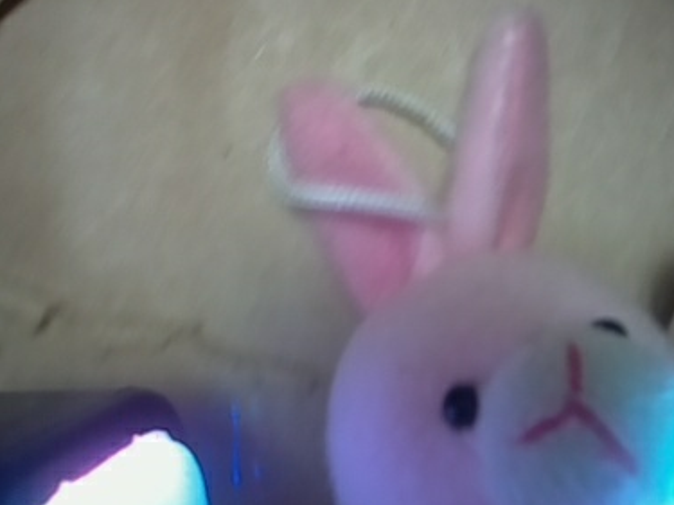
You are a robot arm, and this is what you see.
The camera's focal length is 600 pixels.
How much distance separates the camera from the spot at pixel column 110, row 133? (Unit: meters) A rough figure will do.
approx. 0.07 meters
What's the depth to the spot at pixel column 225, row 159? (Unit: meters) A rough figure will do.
approx. 0.07 meters
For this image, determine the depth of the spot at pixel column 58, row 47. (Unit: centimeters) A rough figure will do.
approx. 7 centimeters
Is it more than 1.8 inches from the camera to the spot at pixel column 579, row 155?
yes
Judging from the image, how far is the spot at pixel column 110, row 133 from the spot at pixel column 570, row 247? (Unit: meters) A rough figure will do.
approx. 0.06 meters
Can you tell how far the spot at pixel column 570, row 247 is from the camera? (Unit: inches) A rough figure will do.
approx. 3 inches
